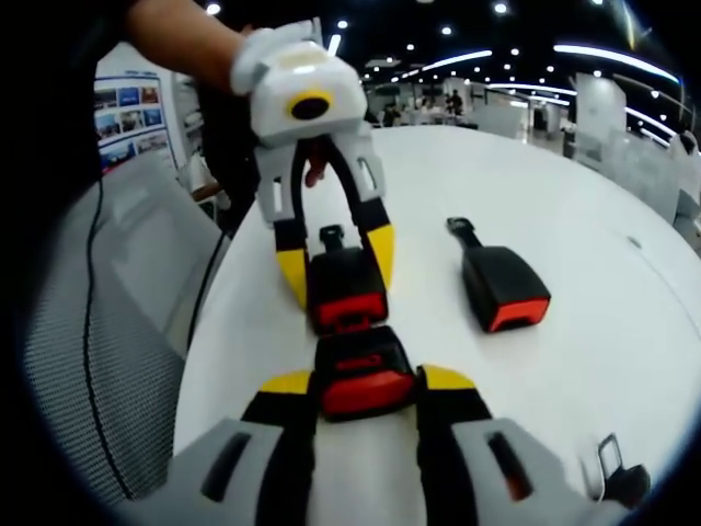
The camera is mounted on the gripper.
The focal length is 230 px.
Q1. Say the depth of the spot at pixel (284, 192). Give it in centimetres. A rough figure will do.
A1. approximately 16 centimetres

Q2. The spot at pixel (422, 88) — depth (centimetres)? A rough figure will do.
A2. approximately 419 centimetres

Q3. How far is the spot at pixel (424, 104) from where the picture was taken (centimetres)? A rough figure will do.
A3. approximately 428 centimetres

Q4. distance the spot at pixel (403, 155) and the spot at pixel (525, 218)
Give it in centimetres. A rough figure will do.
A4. approximately 43 centimetres

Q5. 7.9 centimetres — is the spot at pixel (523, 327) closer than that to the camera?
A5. no

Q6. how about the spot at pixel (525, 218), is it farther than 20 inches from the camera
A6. no

